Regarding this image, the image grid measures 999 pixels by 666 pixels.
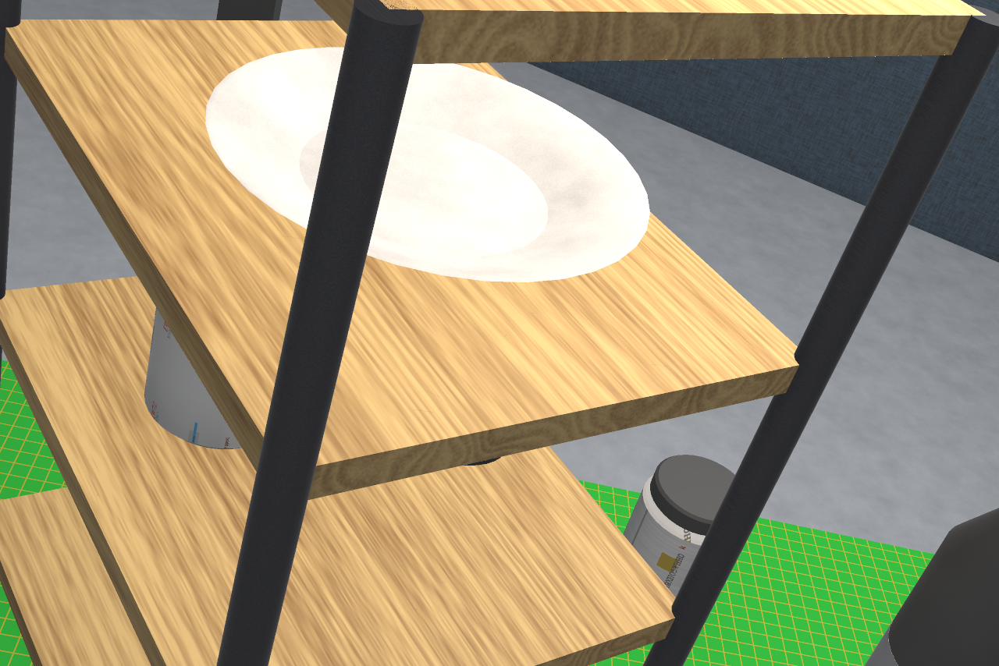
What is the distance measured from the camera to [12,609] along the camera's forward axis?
83.8cm

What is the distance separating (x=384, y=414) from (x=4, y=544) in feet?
1.530

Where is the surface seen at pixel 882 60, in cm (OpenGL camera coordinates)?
(91.0, 64.9, -310.4)

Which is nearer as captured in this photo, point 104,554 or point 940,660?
point 104,554

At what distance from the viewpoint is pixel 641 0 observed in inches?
16.85

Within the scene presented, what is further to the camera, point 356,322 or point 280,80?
point 280,80

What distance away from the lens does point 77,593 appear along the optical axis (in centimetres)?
84.3

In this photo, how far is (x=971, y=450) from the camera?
2.495m

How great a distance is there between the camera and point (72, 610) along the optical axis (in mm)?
832

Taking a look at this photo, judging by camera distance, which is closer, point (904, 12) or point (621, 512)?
point (904, 12)

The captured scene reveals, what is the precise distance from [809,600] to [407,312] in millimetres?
605

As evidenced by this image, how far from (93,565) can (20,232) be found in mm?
1547

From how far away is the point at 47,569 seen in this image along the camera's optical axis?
0.853 metres

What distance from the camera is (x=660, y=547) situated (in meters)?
0.922

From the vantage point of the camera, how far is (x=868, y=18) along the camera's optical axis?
0.482 m

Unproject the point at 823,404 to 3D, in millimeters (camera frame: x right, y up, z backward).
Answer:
(619, -136, -2491)

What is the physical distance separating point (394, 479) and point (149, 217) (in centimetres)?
17.1
